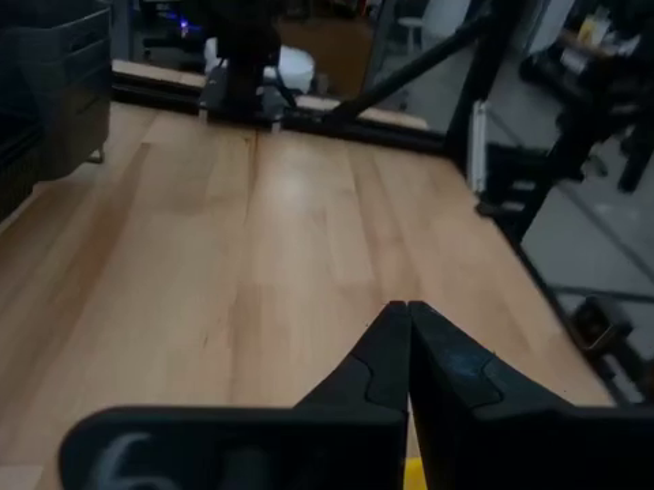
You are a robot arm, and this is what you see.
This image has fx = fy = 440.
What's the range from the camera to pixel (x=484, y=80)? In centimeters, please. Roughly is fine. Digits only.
69
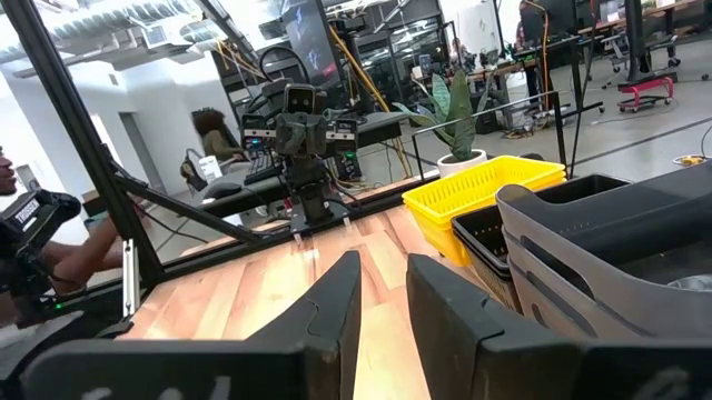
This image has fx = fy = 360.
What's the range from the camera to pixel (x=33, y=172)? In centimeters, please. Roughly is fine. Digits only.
370
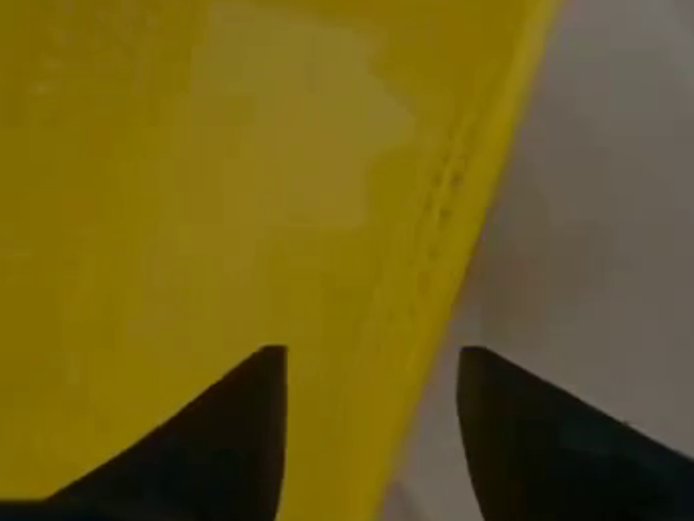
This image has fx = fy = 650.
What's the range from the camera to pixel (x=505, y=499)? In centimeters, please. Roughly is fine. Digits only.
9
